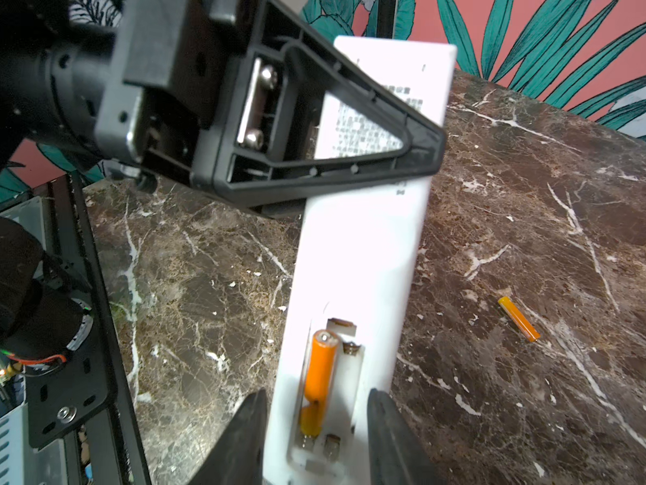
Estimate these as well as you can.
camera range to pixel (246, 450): 67 mm
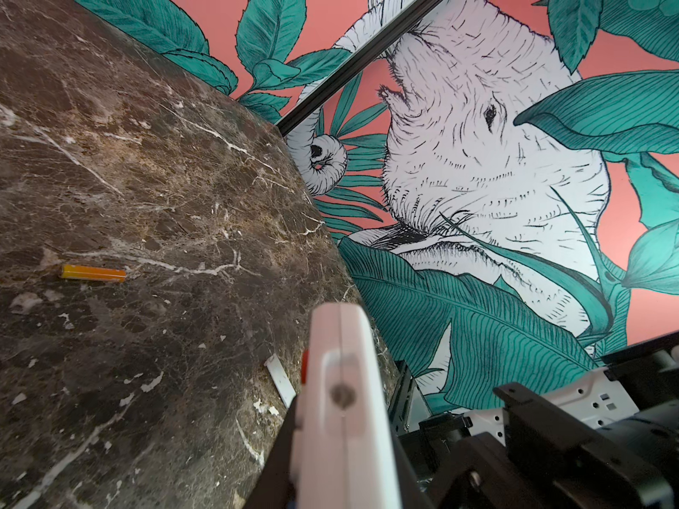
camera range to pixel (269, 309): 413 mm
